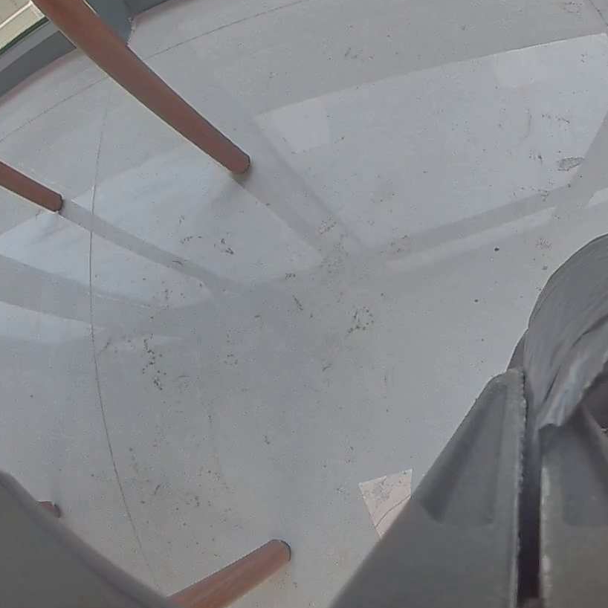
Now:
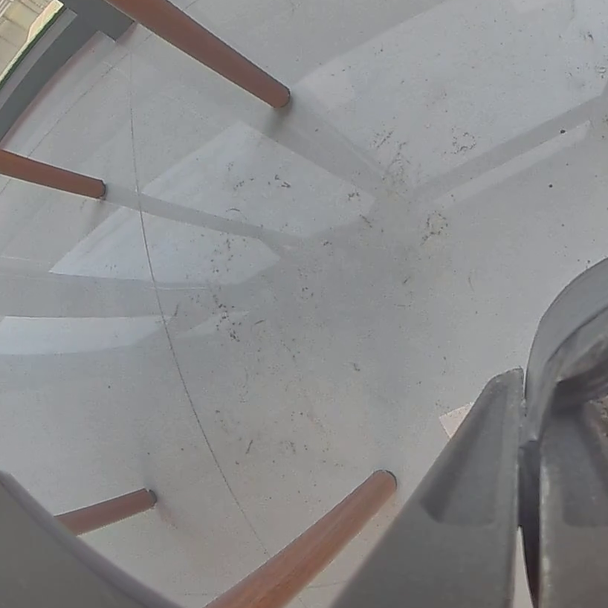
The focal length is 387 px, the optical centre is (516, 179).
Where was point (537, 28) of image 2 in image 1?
[494, 141]
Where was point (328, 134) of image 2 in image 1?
[279, 210]
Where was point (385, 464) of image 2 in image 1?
[282, 535]
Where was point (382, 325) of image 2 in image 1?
[297, 405]
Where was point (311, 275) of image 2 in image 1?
[238, 343]
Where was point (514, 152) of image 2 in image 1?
[449, 261]
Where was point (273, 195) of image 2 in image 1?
[216, 257]
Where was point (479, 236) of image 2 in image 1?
[401, 338]
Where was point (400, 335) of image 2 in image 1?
[313, 418]
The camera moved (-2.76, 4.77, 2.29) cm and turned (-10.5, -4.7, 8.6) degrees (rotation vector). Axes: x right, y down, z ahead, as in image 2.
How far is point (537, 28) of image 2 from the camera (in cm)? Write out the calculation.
Match in image 1: (494, 141)
Lens distortion: too large to triangulate
Depth ≈ 44.5 cm
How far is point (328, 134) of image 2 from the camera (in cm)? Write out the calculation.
Match in image 1: (279, 210)
Lens distortion: too large to triangulate
Depth ≈ 41.3 cm
